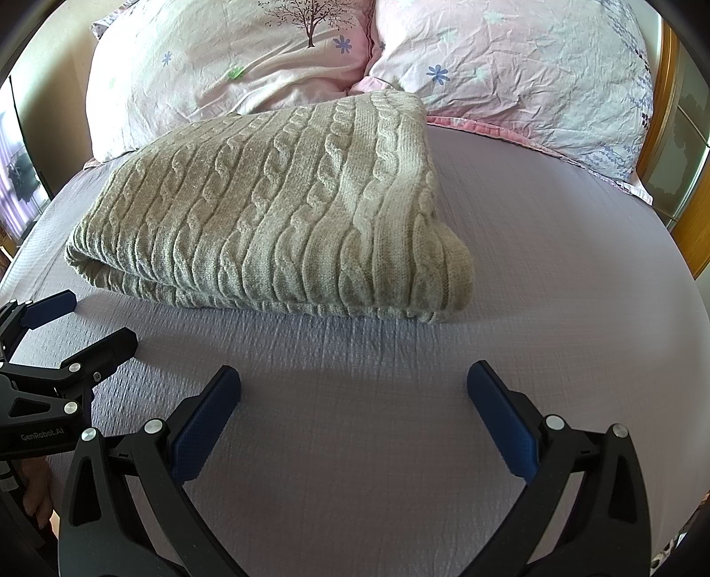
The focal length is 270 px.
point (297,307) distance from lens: 12.8 centimetres
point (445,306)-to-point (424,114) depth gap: 5.6 centimetres
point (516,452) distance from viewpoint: 6.3 centimetres
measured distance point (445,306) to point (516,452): 6.0 centimetres
